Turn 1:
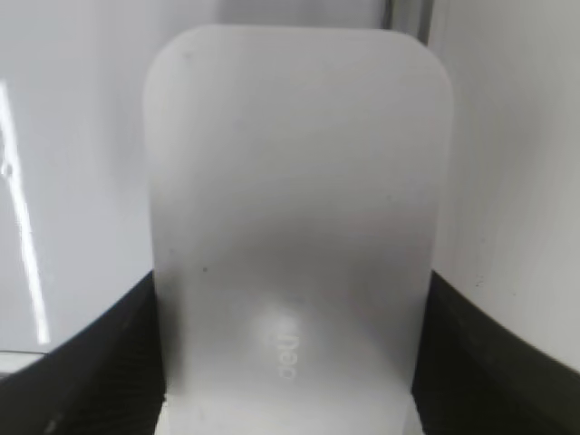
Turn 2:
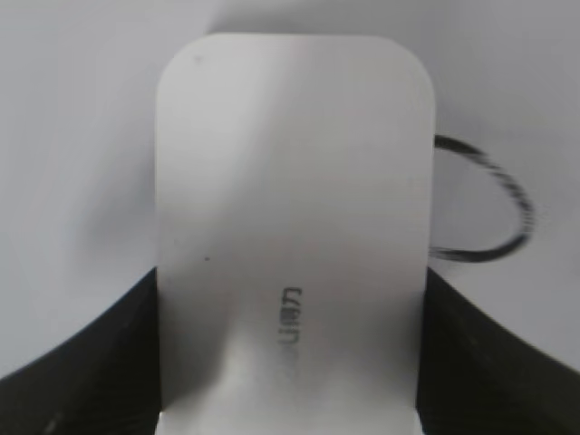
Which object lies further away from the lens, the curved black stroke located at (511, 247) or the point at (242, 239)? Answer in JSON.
{"answer": "curved black stroke located at (511, 247)"}
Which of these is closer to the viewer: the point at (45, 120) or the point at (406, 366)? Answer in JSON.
{"answer": "point at (406, 366)"}
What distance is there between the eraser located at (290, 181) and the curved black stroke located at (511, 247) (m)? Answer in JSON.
{"answer_m": 0.079}
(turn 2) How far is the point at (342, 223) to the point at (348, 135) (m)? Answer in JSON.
{"answer_m": 0.019}
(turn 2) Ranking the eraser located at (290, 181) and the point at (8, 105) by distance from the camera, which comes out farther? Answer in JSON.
{"answer": "point at (8, 105)"}
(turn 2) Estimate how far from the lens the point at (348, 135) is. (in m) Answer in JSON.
{"answer_m": 0.092}
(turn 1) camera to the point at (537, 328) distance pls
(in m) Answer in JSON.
{"answer_m": 0.190}
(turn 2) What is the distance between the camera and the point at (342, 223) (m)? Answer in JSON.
{"answer_m": 0.096}
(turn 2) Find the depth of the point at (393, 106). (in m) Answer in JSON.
{"answer_m": 0.092}
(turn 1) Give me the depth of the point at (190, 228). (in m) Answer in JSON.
{"answer_m": 0.093}
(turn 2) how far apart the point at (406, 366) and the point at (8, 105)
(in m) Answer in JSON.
{"answer_m": 0.128}
